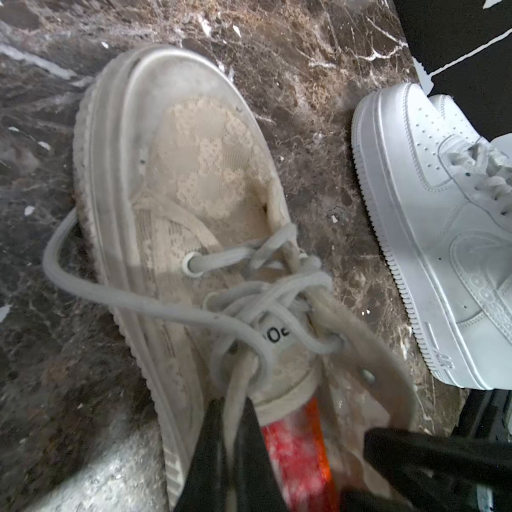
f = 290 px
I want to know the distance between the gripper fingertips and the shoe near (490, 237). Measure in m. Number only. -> 0.253
